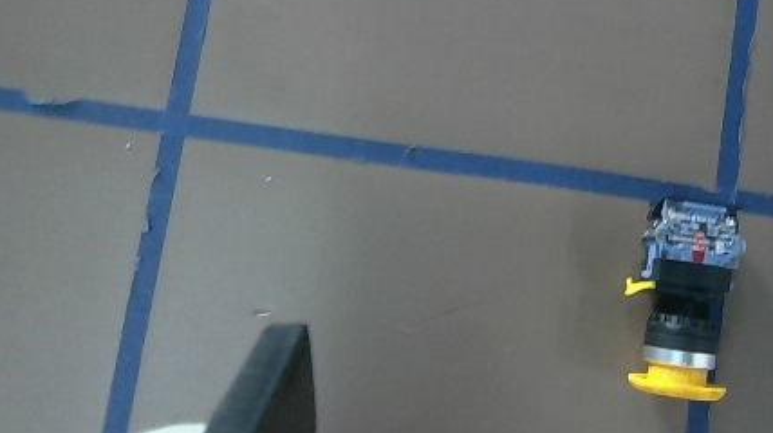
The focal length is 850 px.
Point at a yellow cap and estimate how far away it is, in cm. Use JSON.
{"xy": [678, 381], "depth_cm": 33.1}
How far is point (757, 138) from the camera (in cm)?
37.0
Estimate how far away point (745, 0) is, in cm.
37.6
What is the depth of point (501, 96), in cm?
36.5
